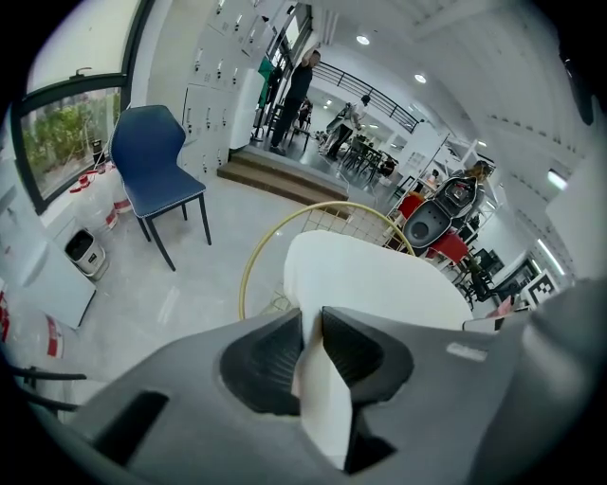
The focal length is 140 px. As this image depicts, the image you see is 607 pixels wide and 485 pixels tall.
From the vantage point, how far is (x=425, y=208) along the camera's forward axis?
41.18 inches

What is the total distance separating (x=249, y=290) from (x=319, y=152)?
3617 millimetres

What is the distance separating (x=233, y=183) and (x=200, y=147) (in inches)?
22.97

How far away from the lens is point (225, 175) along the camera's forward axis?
4.957ft

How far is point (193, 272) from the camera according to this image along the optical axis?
0.731 meters

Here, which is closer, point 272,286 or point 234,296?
point 234,296

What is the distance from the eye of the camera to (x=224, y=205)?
4.046ft

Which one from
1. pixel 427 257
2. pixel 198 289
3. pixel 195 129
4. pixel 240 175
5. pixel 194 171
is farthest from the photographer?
pixel 240 175

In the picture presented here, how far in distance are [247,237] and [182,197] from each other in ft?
1.913

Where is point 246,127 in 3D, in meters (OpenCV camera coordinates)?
(-0.829, -1.527, 1.554)

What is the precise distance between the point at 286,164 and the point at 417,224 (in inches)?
73.98

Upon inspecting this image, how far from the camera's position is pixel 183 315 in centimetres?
55.7

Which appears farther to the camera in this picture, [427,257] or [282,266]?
[427,257]

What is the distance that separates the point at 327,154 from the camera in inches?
133.72

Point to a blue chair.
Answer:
[152,160]

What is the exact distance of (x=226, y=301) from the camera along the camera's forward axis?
715 mm

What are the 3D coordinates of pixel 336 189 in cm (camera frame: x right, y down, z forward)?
(42.6, -75.2, 205.0)

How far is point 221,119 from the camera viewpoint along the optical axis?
1.054 meters
